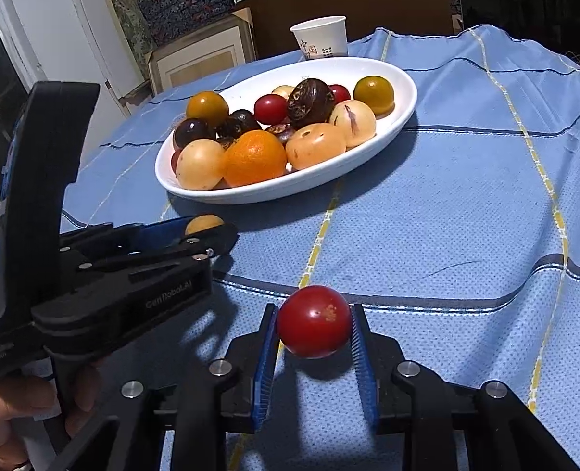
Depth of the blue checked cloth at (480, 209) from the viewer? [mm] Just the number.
158

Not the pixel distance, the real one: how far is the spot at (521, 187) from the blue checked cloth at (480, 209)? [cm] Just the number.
4.2

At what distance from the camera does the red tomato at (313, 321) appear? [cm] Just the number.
10.2

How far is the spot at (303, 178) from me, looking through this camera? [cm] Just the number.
17.5

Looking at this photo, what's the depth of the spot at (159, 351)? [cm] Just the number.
16.5

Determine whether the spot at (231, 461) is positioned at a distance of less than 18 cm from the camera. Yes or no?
Yes.

